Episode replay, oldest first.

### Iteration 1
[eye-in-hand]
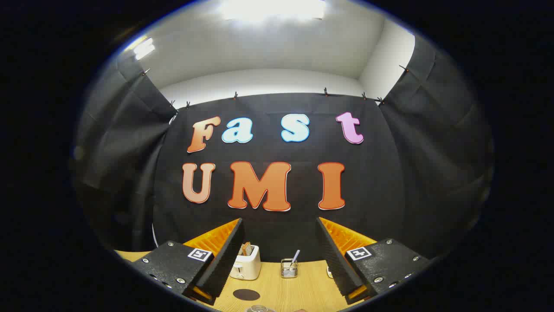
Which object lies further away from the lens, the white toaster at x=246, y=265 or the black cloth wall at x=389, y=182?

the black cloth wall

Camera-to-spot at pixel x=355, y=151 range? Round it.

78 cm

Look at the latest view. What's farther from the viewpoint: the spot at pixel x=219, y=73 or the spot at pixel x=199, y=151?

the spot at pixel x=219, y=73

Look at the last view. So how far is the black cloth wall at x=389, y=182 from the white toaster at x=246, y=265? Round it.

91 cm


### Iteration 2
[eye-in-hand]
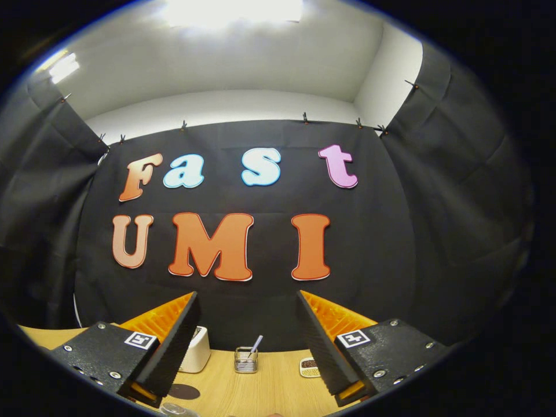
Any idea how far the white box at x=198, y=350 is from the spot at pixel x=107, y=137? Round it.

269 cm

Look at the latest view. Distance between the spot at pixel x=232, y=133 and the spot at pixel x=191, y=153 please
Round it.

27 cm


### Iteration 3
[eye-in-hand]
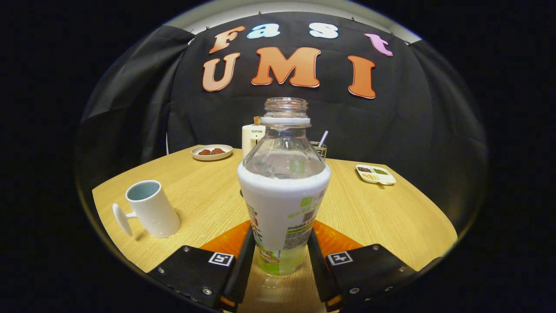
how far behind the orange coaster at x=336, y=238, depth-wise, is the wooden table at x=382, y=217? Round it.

13 cm

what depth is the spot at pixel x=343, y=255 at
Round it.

7 cm

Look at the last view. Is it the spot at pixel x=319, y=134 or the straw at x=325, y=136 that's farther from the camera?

the spot at pixel x=319, y=134

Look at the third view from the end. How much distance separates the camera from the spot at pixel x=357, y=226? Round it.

62 cm

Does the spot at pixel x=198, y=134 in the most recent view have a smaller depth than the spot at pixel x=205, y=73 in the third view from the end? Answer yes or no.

yes

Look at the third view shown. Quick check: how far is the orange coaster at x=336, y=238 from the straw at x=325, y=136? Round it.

49 cm

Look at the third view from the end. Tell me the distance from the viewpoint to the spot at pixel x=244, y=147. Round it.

84 cm

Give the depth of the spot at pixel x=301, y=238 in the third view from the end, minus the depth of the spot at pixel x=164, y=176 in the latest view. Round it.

29 cm

